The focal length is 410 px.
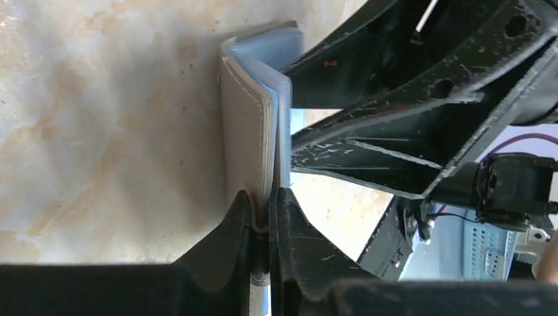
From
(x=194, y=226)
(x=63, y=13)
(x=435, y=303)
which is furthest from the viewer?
(x=194, y=226)

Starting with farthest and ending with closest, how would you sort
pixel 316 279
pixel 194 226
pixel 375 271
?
pixel 375 271 > pixel 194 226 > pixel 316 279

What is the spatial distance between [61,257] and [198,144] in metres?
0.080

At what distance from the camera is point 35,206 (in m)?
0.141

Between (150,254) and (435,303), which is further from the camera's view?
(150,254)

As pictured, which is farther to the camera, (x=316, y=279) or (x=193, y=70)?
(x=193, y=70)

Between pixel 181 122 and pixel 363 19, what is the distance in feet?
0.331

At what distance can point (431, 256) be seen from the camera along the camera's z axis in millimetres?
679

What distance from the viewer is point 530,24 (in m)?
0.145

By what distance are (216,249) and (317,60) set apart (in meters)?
0.136

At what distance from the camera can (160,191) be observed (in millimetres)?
188

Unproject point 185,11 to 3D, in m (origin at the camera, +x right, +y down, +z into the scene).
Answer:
(-0.043, -0.067, 0.182)

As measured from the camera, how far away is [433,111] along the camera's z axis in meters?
0.185

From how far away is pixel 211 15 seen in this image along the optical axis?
7.72 inches

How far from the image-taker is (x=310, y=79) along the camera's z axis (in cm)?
21.1

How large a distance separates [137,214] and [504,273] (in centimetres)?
88.5

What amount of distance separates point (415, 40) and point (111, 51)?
0.480 feet

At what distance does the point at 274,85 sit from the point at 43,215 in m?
0.095

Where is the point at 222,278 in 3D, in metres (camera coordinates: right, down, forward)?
(-0.010, 0.022, 0.074)

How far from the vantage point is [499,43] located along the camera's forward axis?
0.497ft

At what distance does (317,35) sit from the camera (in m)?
0.281

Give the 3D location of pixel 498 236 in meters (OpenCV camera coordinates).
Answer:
(0.435, 0.155, 0.820)
